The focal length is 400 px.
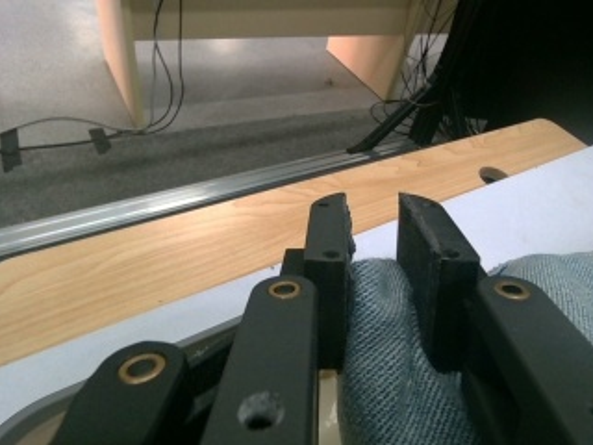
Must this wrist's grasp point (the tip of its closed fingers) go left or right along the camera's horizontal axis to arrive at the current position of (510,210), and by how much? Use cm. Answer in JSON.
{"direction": "right", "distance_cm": 22.6}

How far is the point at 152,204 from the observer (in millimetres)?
1252

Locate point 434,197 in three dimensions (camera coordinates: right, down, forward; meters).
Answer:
(0.165, -0.030, 0.469)

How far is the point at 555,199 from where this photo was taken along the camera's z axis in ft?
1.537

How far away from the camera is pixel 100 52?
1.899 m

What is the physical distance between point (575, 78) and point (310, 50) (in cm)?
148.2

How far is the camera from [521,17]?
1.250m

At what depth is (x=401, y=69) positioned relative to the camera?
187.6 cm

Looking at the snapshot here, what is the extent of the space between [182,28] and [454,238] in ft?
4.845

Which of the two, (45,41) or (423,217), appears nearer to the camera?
(423,217)

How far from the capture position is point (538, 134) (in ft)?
2.032

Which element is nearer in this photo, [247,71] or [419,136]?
[419,136]

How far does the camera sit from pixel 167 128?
1578mm

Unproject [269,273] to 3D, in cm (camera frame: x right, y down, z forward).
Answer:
(-2.1, 4.2, 33.6)

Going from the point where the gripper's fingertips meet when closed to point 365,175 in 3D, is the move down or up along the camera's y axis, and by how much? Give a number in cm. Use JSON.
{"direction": "up", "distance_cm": 5.9}

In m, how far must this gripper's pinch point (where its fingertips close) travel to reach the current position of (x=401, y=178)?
0.395

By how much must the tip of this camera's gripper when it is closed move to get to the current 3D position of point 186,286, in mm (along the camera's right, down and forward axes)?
(-110, 51, 230)

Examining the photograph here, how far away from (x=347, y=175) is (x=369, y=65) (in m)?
1.754

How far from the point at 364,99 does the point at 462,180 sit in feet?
5.165

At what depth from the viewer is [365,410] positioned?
74 millimetres

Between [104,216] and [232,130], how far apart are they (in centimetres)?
62.6

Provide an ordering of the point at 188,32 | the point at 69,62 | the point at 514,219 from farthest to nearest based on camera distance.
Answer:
the point at 69,62 → the point at 188,32 → the point at 514,219

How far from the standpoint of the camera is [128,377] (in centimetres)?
5.9

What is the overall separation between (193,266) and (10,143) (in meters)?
1.384

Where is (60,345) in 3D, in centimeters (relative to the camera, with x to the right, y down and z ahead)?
(-15.8, 8.3, 28.4)

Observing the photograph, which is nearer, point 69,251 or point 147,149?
point 69,251

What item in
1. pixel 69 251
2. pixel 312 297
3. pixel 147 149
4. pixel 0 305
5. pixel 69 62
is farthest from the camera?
pixel 69 62
